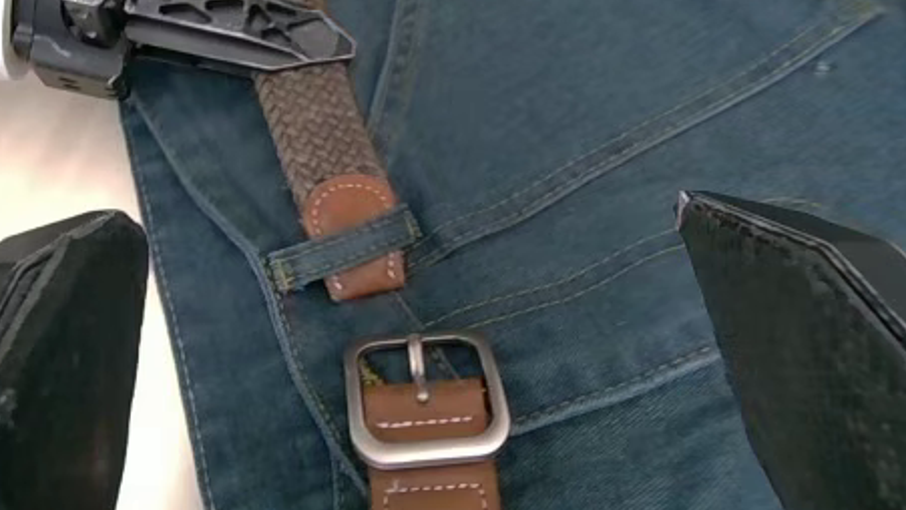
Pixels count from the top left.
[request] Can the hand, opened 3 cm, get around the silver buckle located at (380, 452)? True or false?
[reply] false
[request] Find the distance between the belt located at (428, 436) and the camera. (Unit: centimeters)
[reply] about 20.2 cm
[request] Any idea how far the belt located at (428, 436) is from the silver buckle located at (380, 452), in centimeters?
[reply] about 1.3 cm
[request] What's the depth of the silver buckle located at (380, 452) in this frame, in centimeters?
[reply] about 19.7 cm
